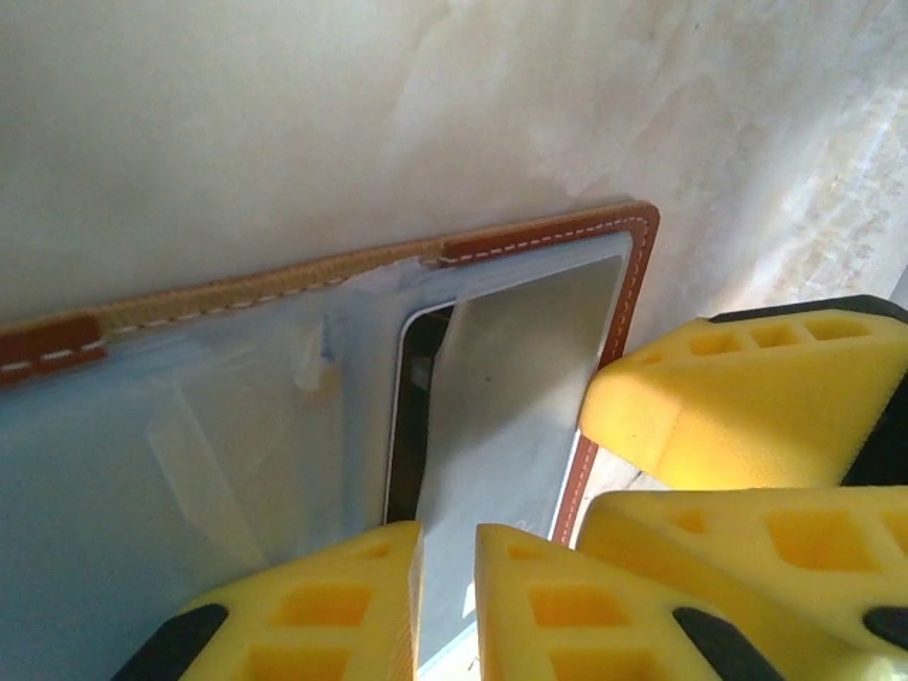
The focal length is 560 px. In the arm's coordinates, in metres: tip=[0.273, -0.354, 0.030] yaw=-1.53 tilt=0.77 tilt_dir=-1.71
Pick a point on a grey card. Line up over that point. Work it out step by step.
Grey card: at (497, 385)
Spot straight below the gripper: (423, 525)
Offset right in the image ~ 0.018 m
Offset up in the image ~ 0.020 m
Image right, in the arm's axes = (cos(yaw), sin(yaw)) = (cos(-1.53), sin(-1.53)) = (0.041, -0.999)
Image up, in the arm's axes = (-sin(yaw), cos(yaw)) = (0.999, 0.041)
Move = offset right * image right + offset up * image up = 0.018 * (0.041, -0.999) + 0.020 * (0.999, 0.041) = (0.021, -0.017) m
Goal = tip + move = (0.273, -0.354) + (0.021, -0.017) = (0.294, -0.371) m
Length of the move = sqrt(0.021**2 + (-0.017)**2) = 0.027 m
Lined up before moving (within 0.02 m)? 0.027 >= 0.02, so no
